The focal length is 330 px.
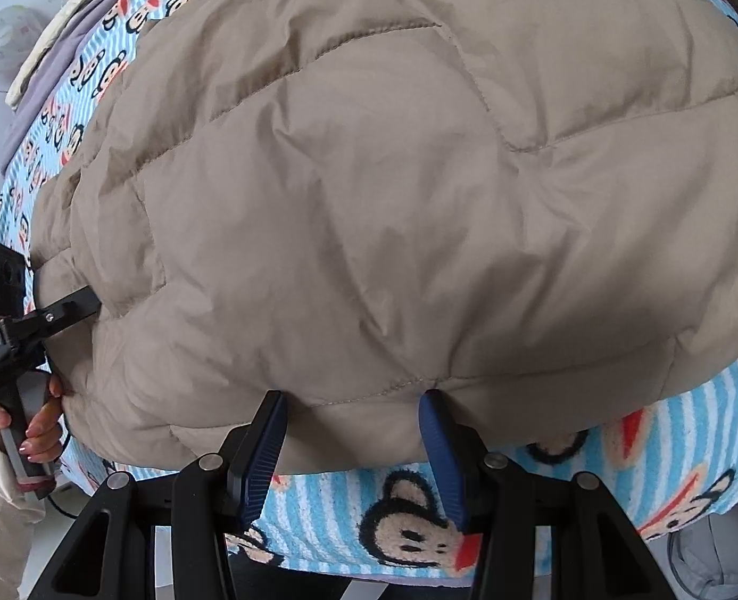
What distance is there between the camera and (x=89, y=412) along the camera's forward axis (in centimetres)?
17.2

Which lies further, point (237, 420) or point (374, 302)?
point (237, 420)

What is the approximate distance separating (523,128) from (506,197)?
0.082 ft

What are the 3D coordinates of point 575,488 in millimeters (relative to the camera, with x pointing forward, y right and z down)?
(61, 54, 47)

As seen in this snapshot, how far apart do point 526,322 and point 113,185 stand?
7.74 inches

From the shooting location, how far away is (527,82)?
7.8cm

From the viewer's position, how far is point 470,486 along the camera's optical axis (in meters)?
0.07

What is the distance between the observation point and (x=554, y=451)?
4.47 inches

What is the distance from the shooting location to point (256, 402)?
0.12 m

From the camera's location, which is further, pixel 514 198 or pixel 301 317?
pixel 301 317

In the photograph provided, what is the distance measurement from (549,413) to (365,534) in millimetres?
115

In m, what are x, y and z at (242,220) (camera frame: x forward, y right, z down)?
(0.103, -0.042, -0.027)

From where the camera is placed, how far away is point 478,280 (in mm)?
89

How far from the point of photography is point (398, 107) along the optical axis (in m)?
0.09

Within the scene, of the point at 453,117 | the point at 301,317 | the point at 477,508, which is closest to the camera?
the point at 477,508

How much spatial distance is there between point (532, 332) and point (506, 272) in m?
0.02

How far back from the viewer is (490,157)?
84 millimetres

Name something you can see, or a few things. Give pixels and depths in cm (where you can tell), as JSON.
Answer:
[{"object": "jacket", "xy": [403, 208], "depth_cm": 9.1}, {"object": "bed", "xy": [630, 489]}]
